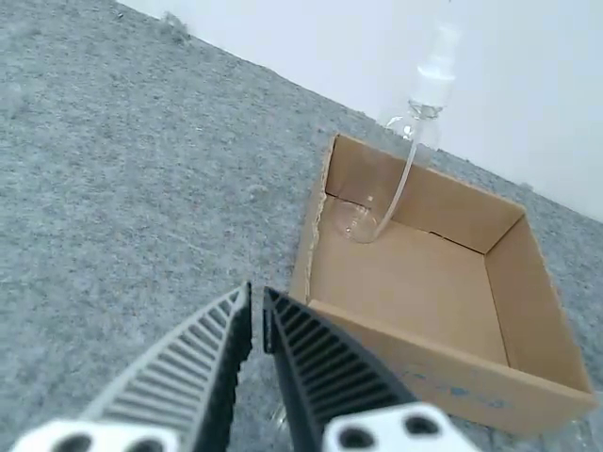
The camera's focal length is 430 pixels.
Operator: What's the depth of the spot at pixel x=321, y=393 in this frame? A rough figure will do.
Robot: Around 4 inches
Operator: What's the depth of the spot at pixel x=300, y=389 in this frame? A rough figure will do.
Robot: Around 4 inches
Operator: What's the depth of the spot at pixel x=188, y=407 in this frame? A rough figure will do.
Robot: Around 3 inches
Operator: What's the depth of the spot at pixel x=315, y=430 in this frame? A rough figure will do.
Robot: Around 3 inches
